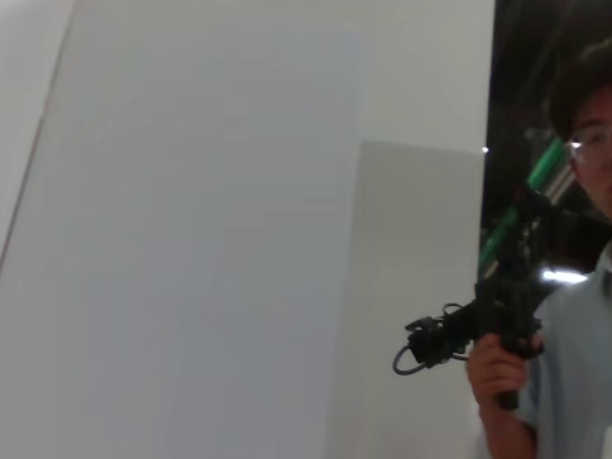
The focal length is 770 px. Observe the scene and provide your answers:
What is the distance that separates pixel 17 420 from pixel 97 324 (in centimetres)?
12.7

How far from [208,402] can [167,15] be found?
0.500 m

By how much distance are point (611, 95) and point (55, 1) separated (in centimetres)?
71.1

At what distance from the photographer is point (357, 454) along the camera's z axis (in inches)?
68.52

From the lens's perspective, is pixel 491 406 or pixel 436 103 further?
pixel 436 103

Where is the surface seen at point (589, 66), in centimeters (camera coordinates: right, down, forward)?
(38.1, -21.9, 105.7)

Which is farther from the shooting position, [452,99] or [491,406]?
[452,99]

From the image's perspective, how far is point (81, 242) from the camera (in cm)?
87.1

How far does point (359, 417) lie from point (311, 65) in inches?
39.68

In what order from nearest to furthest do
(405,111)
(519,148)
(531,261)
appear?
(531,261) → (405,111) → (519,148)

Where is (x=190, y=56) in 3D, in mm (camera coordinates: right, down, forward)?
(-147, -220, 988)

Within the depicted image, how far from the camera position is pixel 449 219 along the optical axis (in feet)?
6.603

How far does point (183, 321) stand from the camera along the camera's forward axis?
85.7cm

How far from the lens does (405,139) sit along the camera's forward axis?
84.23 inches

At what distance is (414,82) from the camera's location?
221.9 centimetres

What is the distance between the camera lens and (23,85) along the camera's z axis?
2.842ft

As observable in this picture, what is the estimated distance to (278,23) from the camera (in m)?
1.032

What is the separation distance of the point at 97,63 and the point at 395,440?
115.9 cm

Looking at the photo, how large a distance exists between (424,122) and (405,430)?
0.870 metres

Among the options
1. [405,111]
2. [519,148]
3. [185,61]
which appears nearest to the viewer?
[185,61]

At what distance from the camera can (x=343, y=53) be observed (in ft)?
3.385

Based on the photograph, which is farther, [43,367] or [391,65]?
[391,65]

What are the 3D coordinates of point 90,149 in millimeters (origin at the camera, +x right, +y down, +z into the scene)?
(-255, -94, 914)
